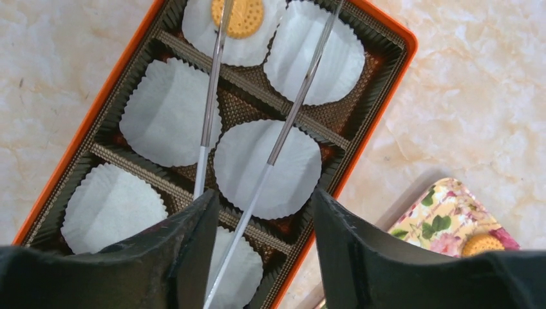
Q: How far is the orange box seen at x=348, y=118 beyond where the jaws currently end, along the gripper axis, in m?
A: 0.127
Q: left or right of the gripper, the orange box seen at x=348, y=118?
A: right
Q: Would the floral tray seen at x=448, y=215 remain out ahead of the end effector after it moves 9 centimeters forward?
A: no
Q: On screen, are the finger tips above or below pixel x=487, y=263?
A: above
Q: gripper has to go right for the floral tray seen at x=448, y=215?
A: yes
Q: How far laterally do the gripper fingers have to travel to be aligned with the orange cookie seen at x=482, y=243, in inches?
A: right 9.0
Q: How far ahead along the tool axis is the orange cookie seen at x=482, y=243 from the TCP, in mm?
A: 38
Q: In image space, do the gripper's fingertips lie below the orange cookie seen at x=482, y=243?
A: no
